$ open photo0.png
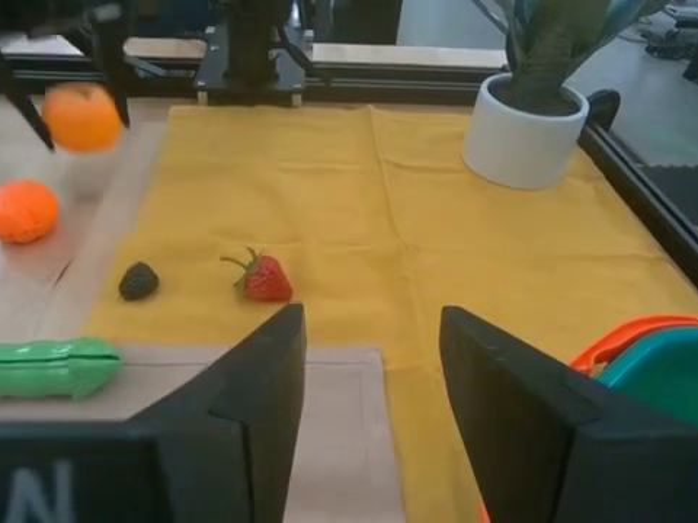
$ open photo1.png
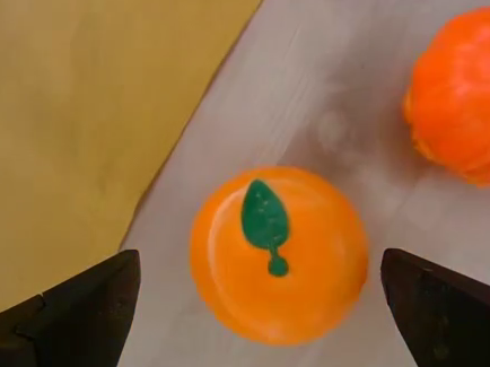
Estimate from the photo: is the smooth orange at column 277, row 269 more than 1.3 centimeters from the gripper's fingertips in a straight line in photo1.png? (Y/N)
Y
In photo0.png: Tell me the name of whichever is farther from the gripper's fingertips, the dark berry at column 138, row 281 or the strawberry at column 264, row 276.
the dark berry
